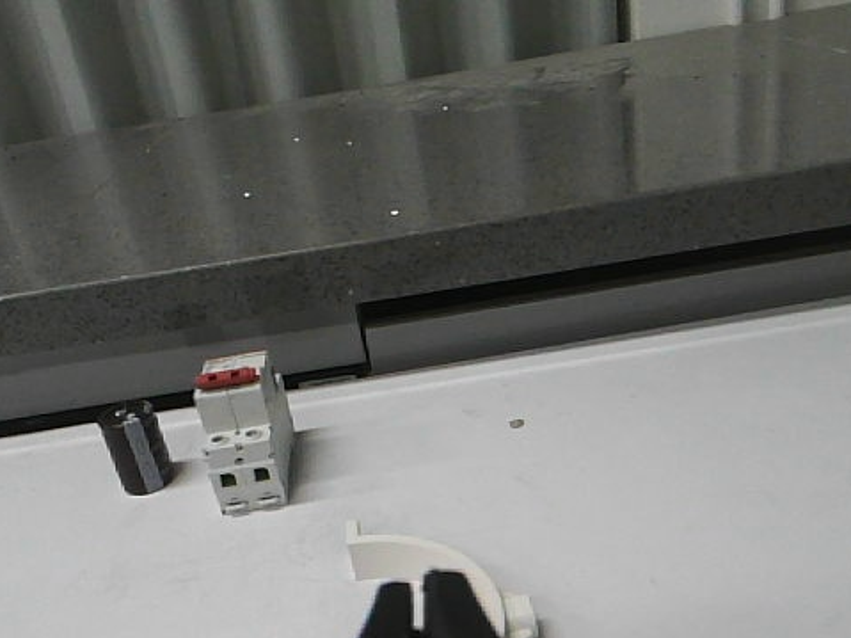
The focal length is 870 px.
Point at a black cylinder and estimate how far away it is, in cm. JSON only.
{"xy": [128, 425], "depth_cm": 47.5}
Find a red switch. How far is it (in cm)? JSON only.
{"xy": [235, 377], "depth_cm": 44.9}
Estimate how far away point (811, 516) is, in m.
0.395
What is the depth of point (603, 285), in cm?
57.1
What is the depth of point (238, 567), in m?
0.424
